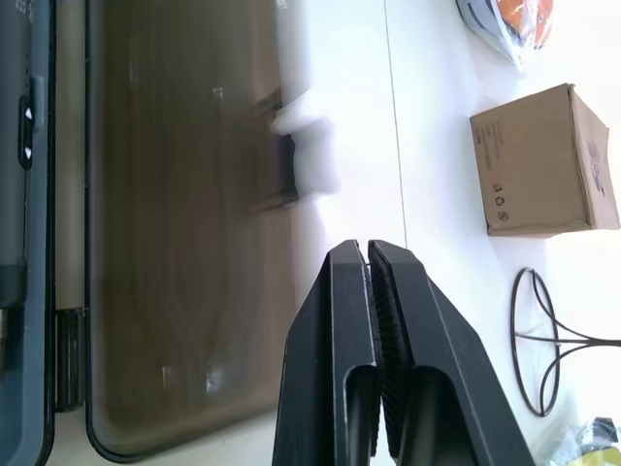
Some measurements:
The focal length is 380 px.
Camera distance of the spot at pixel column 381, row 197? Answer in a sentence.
The spot at pixel column 381, row 197 sits 10.3 in from the camera.
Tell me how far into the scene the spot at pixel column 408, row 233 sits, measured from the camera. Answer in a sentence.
From where the picture was taken, the spot at pixel column 408, row 233 is about 11.1 in away.
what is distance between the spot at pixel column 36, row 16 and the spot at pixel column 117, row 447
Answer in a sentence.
The real-world distance between the spot at pixel column 36, row 16 and the spot at pixel column 117, row 447 is approximately 5.7 in.
